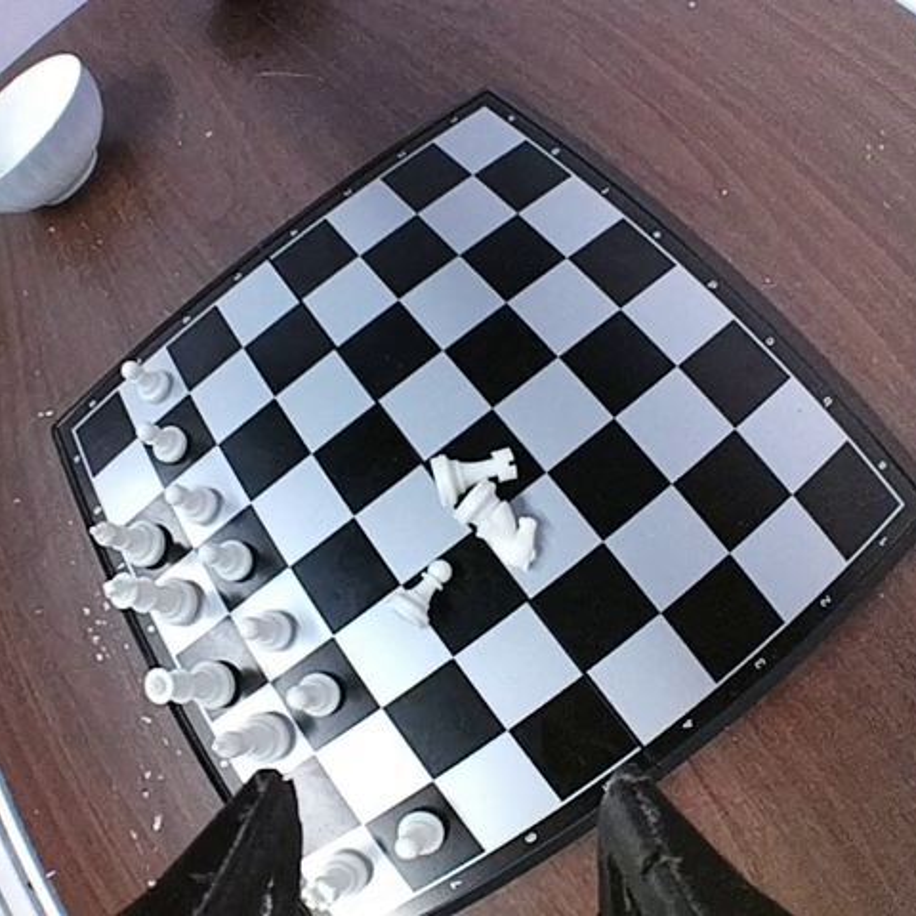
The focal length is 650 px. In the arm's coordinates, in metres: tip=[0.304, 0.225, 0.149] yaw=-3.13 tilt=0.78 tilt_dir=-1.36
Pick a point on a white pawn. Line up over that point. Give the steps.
White pawn: pixel (411, 602)
Going straight down, the gripper lands at: (516, 735)
Offset right in the image ≈ -0.034 m
Offset up in the image ≈ 0.046 m
Image right, in the arm's axes = (cos(yaw), sin(yaw)) = (cos(-3.13), sin(-3.13)) = (-1.000, -0.012)
Image up, in the arm's axes = (-sin(yaw), cos(yaw)) = (0.012, -1.000)
Move = offset right × image right + offset up × image up = -0.034 × (-1.000, -0.012) + 0.046 × (0.012, -1.000) = (0.035, -0.046) m
New position = tip + move = (0.304, 0.225) + (0.035, -0.046) = (0.339, 0.179) m
Length of the move = √(0.035² + (-0.046)²) = 0.058 m
Lined up before the move (within 0.02 m)? 0.058 ≥ 0.02, so no
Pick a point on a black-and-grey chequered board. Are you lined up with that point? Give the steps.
Black-and-grey chequered board: pixel (478, 300)
Going straight down, the gripper lands at: (516, 735)
Offset right in the image ≈ -0.006 m
Offset up in the image ≈ 0.163 m
Image right, in the arm's axes = (cos(yaw), sin(yaw)) = (cos(-3.13), sin(-3.13)) = (-1.000, -0.012)
Image up, in the arm's axes = (-sin(yaw), cos(yaw)) = (0.012, -1.000)
Move = offset right × image right + offset up × image up = -0.006 × (-1.000, -0.012) + 0.163 × (0.012, -1.000) = (0.008, -0.163) m
New position = tip + move = (0.304, 0.225) + (0.008, -0.163) = (0.312, 0.062) m
Length of the move = √(0.008² + (-0.163)²) = 0.163 m
Lined up (within 0.02 m)? 0.163 ≥ 0.02, so no
